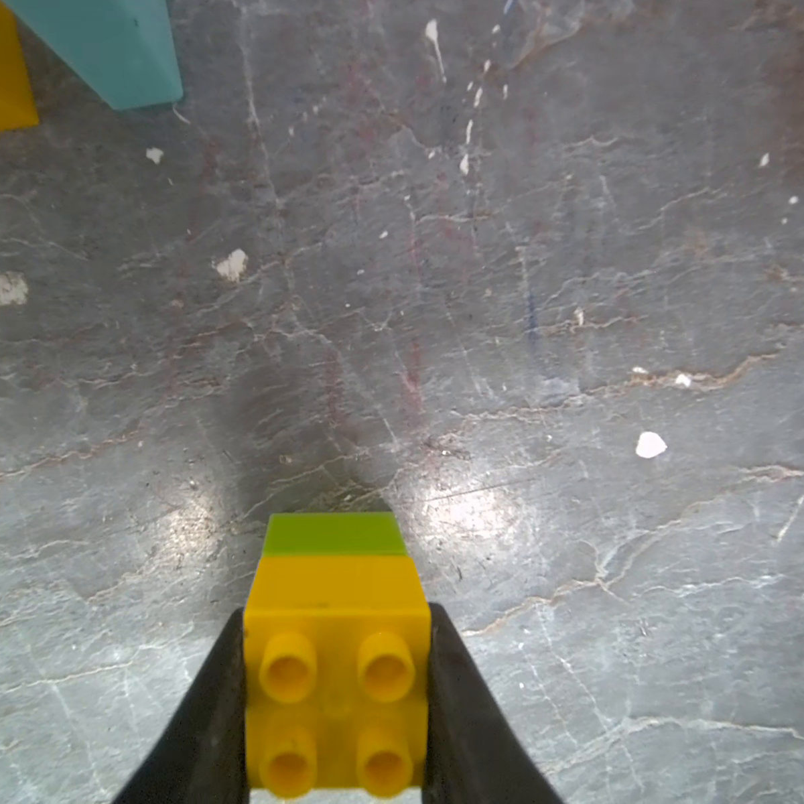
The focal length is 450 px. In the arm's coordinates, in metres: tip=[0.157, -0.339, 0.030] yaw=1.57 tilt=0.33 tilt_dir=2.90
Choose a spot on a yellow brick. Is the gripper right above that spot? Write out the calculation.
Yellow brick: pixel (336, 669)
Where the gripper would land: (337, 639)
Gap right in the picture ≈ -0.002 m
Gap up in the picture ≈ 0.011 m (measured in the arm's xy plane; from this camera angle, the point appears below the landing spot)
Picture right, in the arm's axes = (cos(yaw), sin(yaw)) = (cos(1.57), sin(1.57)) = (0.001, 1.000)
Picture up, in the arm's axes = (-sin(yaw), cos(yaw)) = (-1.000, 0.001)
Move = gap right · picture right + gap up · picture up = -0.002 · (0.001, 1.000) + 0.011 · (-1.000, 0.001) = (-0.011, -0.002) m
Goal = tip + move = (0.157, -0.339) + (-0.011, -0.002) = (0.146, -0.341) m
Length of the move = √((-0.011)² + (-0.002)²) = 0.011 m
Lined up (within 0.02 m)? 0.011 < 0.02, so yes
